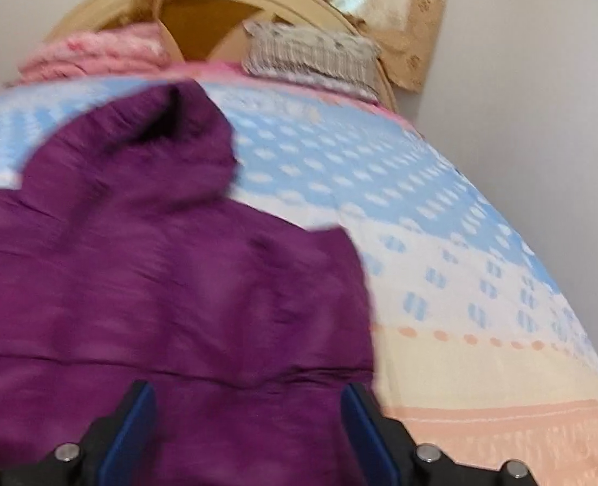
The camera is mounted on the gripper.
Are the camera and the purple hooded puffer jacket @ (124, 311) less than 30 cm apart? (yes/no) Yes.
Tell me the distance between the camera and pixel (351, 377). Approximately 15.4 cm.
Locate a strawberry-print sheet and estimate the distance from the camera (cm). No strawberry-print sheet in this image.
What depth does the camera see pixel (344, 177) at? Approximately 45.7 cm.
Where in the image do you see the bed sheet, and how far from the camera (in cm)? (470, 267), 34.5 cm
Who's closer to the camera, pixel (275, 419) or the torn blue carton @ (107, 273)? Torn blue carton not visible.
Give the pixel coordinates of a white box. White box not found.
